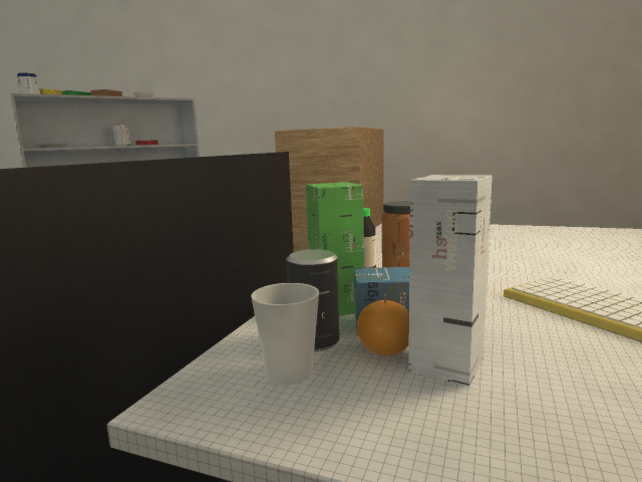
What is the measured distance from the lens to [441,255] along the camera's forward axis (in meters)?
0.463

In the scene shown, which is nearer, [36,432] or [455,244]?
[455,244]

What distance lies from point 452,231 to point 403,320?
13.6 centimetres

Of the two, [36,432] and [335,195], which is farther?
[36,432]

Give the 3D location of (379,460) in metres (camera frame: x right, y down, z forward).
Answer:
(0.049, 0.184, 0.371)

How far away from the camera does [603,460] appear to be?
362mm

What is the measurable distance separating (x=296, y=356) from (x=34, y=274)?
510 mm

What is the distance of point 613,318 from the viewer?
600 millimetres

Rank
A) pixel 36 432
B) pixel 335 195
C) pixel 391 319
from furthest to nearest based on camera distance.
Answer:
1. pixel 36 432
2. pixel 335 195
3. pixel 391 319

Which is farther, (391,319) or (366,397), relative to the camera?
(391,319)

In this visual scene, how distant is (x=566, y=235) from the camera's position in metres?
1.191

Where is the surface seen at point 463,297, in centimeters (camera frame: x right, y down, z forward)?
(14.9, 5.9, 46.0)

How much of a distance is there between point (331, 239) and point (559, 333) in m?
0.338

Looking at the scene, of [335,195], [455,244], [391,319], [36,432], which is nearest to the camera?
[455,244]

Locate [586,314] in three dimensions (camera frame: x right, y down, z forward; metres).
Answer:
(0.375, 0.104, 0.624)

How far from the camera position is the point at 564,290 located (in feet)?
2.358

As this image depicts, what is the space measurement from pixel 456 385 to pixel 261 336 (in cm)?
22.1

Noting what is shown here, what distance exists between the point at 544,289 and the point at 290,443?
1.709 ft

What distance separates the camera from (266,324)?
475mm

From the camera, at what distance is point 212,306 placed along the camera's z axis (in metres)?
1.194

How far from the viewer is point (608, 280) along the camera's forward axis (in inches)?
31.86

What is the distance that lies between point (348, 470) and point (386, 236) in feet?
1.623

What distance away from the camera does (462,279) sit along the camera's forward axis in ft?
1.497
